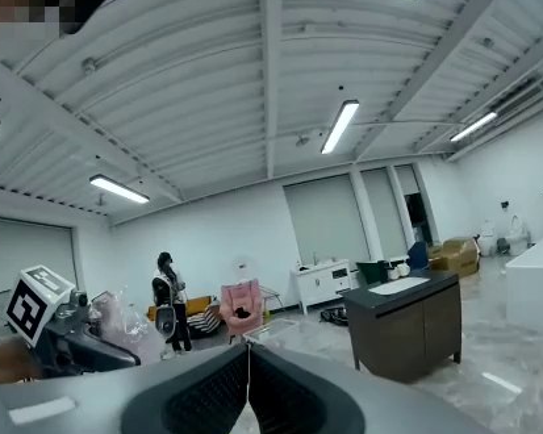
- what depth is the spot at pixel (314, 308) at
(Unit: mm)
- About 3380 mm from the camera.
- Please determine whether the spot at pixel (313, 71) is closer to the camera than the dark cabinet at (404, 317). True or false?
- false
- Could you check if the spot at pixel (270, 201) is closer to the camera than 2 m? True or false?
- false
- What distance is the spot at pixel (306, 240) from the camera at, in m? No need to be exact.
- 4.04 m from the camera.
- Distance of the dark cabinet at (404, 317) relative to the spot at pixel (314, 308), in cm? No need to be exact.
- I'd say 259 cm.
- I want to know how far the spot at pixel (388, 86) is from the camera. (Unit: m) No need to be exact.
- Around 2.27 m.
